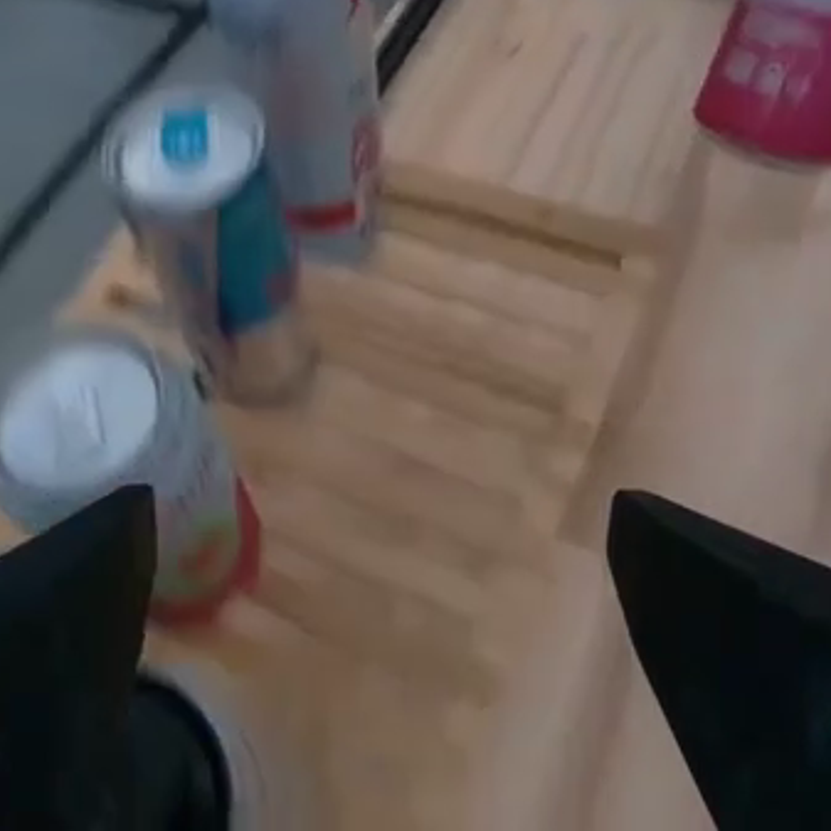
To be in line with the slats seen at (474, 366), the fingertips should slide 5 cm to the right.
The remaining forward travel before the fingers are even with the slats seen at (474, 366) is 23 cm.
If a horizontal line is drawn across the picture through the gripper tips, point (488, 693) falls below it.
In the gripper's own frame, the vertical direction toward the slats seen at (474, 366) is down.
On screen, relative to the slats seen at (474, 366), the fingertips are lower.
